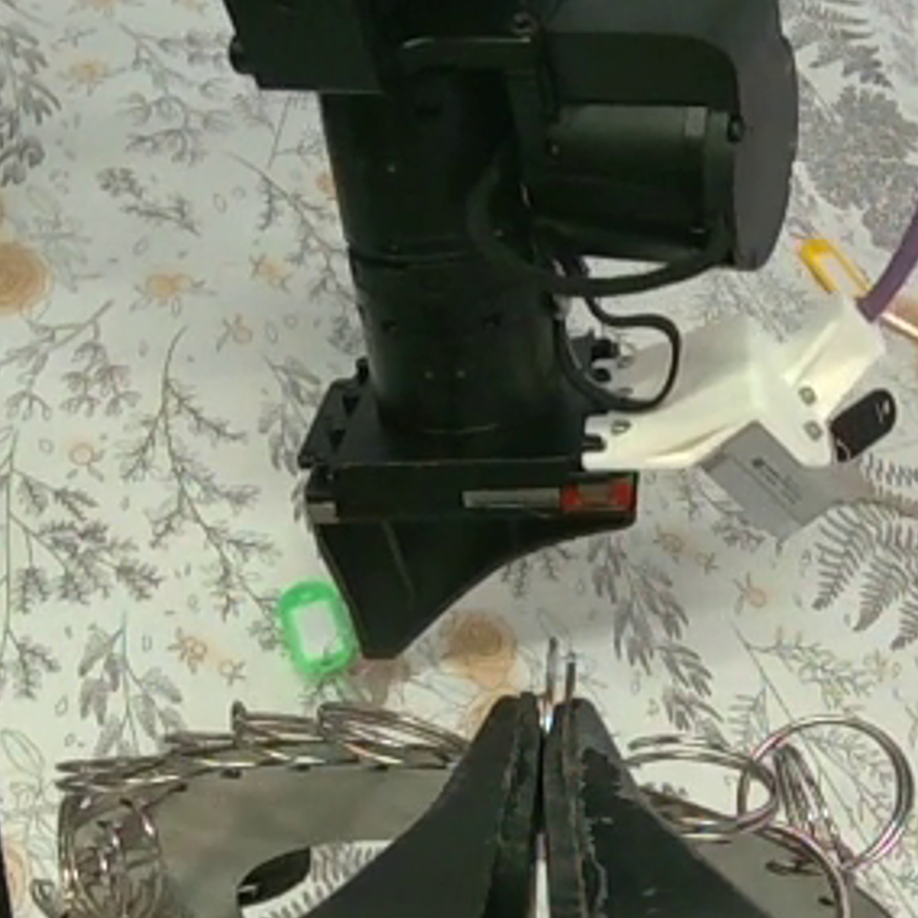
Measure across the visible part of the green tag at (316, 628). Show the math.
True span ≈ 3.7 cm
Edges: (304, 583), (329, 673)
Apparent span = sqrt((329 - 304)^2 + (673 - 583)^2) = 93 px
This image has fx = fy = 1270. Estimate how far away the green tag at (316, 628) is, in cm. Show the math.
Distance = focal length * true span / apparent span = 1270 * 3.7 / 93 = 50.5 cm
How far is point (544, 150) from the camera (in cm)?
29.2
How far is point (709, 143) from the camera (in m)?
0.279
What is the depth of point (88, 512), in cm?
48.0
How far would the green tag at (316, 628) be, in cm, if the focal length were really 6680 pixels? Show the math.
Distance = focal length * true span / apparent span = 6680 * 3.7 / 93 = 265.8 cm
